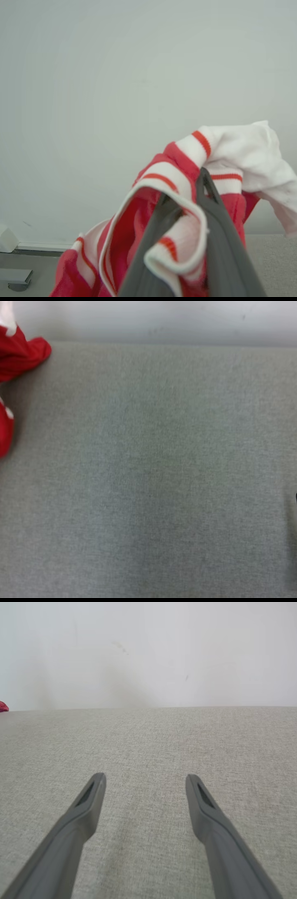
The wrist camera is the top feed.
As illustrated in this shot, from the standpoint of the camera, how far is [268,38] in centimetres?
29.9

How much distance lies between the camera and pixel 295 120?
1.144 ft

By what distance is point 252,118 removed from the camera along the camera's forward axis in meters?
0.374

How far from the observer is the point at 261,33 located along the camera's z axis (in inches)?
11.77

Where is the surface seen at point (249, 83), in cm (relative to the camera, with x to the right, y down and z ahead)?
(18.3, -12.0, 34.5)

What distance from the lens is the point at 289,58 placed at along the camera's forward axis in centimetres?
30.2

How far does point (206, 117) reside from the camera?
0.403 m

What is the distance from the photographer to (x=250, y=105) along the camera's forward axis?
1.195 ft

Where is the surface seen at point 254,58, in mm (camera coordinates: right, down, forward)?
(182, -157, 321)

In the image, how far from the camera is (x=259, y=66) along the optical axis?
32.5cm

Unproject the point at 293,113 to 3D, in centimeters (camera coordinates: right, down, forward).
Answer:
(27.3, -6.6, 34.4)

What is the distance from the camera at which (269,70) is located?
12.69 inches
